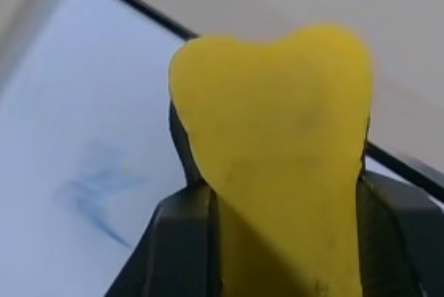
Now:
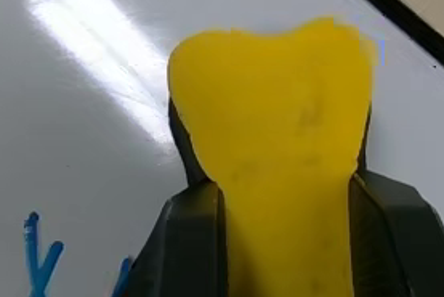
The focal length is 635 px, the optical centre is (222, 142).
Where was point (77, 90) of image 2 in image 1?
hidden
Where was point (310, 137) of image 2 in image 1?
moved
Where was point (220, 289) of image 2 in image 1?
on the gripper
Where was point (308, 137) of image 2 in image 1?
moved
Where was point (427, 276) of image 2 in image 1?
on the gripper
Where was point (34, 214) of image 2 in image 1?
out of view
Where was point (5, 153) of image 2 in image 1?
out of view
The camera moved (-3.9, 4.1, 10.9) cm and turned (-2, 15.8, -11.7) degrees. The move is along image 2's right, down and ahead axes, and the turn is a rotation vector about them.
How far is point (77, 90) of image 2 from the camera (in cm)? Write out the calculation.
Match in image 1: hidden, so can't triangulate
Estimated depth ~ 12.6 cm
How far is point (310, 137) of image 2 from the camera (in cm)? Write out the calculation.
Match in image 1: it moved, so can't triangulate
Estimated depth ~ 10.1 cm
